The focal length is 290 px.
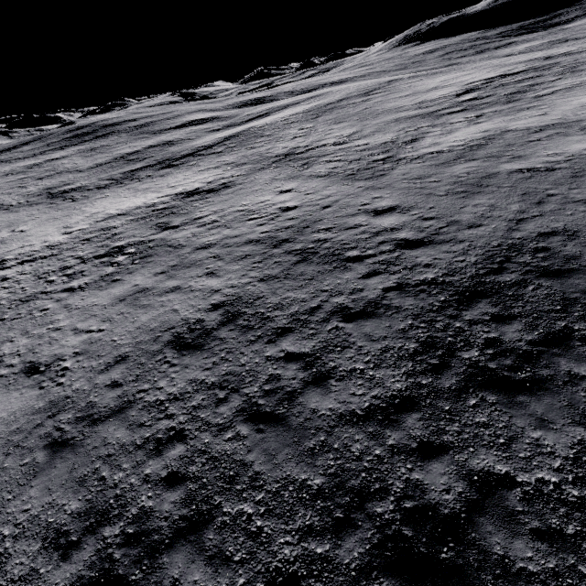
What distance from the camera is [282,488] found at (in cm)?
629

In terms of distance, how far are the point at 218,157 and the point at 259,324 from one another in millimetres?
29759

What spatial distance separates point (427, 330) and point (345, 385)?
2.86 metres

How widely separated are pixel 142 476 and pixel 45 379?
6.18 meters

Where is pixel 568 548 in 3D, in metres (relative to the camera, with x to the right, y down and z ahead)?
(4.45, 4.14, 4.73)

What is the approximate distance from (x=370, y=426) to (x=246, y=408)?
319 centimetres

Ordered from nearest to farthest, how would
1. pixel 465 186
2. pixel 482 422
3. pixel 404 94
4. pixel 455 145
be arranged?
pixel 482 422
pixel 465 186
pixel 455 145
pixel 404 94

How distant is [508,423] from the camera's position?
6.16 metres

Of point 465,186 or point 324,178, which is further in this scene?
point 324,178

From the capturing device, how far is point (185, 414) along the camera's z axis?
319 inches

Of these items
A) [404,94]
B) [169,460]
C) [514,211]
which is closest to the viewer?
[169,460]

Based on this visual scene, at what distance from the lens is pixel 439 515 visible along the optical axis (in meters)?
5.41

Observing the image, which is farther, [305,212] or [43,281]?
[43,281]

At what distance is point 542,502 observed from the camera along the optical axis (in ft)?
17.0

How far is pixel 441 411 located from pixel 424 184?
1157 centimetres

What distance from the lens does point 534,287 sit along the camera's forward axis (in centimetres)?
831

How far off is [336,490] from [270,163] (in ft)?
83.1

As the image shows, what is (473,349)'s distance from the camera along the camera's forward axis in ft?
24.6

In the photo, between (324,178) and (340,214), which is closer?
(340,214)

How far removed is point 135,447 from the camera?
766cm

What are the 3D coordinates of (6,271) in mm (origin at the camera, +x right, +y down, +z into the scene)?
(-19440, -1462, 19906)

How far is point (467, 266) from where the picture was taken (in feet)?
31.4

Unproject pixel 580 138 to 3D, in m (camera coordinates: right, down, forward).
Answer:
(13.36, -7.18, 13.64)
